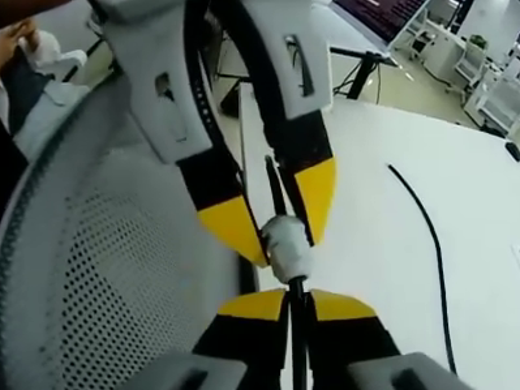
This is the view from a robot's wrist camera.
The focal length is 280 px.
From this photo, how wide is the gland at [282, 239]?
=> 1.9 centimeters
